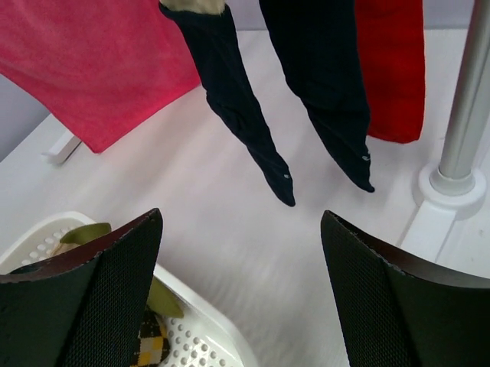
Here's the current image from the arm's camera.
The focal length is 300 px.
### Within 3.7 cm, is the end effector aimed at the dark sock @ column 341, row 120?
A: No
B: Yes
A

### How far is the white basket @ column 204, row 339 displaced sideways from the gripper fingers?
A: left by 4 cm
B: right by 4 cm
A

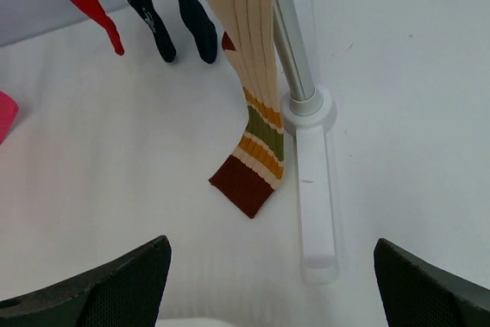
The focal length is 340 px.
### How far is the dark sock @ column 196, row 21 displaced sideways from the gripper fingers?
A: left by 10 cm
B: right by 10 cm
A

